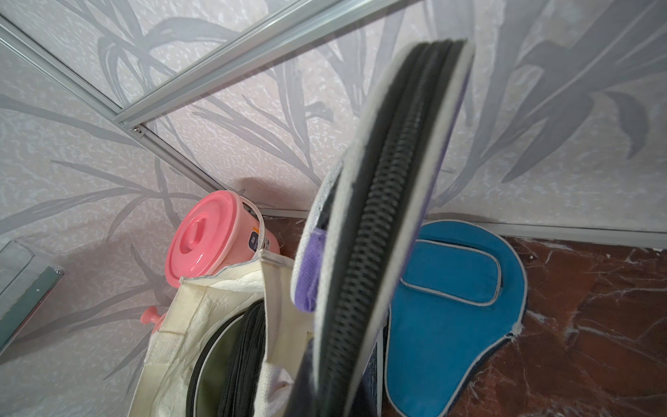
Depth estimate for the spot at pixel (433, 343), please.
Options: 13.4 inches | 8.7 inches

13.4 inches

Does the spot at pixel (242, 254) lie farther from the camera than the spot at pixel (598, 134)?
Options: Yes | No

Yes

is the spot at pixel (566, 208) behind the spot at pixel (75, 318) depth-wise
Options: Yes | No

No

Between the spot at pixel (120, 225) and the spot at pixel (508, 24), which is further from where the shot was taken?
Options: the spot at pixel (508, 24) | the spot at pixel (120, 225)

the spot at pixel (120, 225)

The spot at pixel (242, 254) is how far from the spot at pixel (598, 134)?
Options: 11.9 inches | 21.7 inches

21.7 inches

